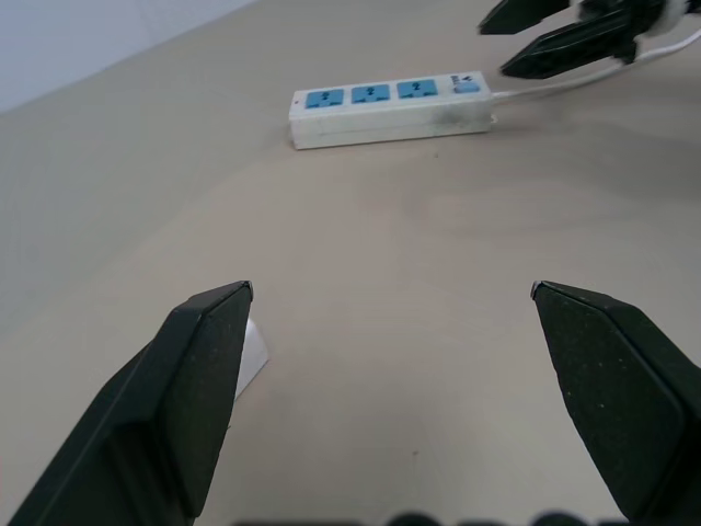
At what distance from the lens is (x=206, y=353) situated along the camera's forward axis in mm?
73

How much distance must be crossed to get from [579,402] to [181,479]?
0.072 metres

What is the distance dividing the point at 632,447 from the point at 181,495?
71 millimetres

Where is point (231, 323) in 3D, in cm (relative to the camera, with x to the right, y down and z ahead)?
(-2.5, 1.3, 8.9)

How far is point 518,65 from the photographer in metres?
0.303

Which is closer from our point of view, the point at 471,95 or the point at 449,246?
the point at 449,246

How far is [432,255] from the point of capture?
0.289 m

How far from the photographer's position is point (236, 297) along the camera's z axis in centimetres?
9.4

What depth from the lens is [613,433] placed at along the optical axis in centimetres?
7.2

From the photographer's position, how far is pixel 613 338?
72mm

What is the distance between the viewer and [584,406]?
81 mm

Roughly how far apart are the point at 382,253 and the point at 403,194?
0.221 ft

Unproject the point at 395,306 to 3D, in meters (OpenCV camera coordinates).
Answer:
(0.027, 0.026, 0.262)

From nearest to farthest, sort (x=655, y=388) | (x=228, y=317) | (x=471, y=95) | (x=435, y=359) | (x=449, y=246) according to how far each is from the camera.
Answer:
(x=655, y=388)
(x=228, y=317)
(x=435, y=359)
(x=449, y=246)
(x=471, y=95)

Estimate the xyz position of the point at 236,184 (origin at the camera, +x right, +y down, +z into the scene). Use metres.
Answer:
(-0.101, -0.069, 0.377)

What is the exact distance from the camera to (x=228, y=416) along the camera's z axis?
85 mm

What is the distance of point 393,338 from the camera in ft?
0.798

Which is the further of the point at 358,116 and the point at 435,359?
the point at 358,116

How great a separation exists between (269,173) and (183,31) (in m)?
0.503

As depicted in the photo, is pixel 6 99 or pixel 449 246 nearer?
pixel 449 246

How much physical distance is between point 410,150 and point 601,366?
1.073 feet

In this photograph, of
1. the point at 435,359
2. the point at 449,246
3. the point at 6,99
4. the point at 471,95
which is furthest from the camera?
the point at 6,99

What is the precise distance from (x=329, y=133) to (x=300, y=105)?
39 millimetres
